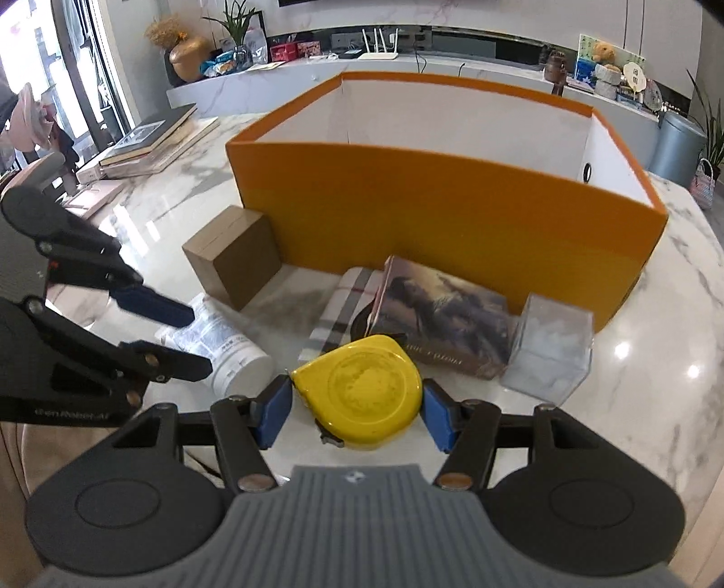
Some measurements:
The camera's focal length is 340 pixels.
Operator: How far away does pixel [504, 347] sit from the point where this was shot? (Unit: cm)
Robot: 19.5 cm
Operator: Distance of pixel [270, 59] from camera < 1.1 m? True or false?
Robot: False
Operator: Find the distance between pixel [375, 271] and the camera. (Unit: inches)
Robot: 9.8 in
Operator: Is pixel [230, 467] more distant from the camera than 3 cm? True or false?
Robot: True
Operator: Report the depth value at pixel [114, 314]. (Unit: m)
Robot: 0.278 m
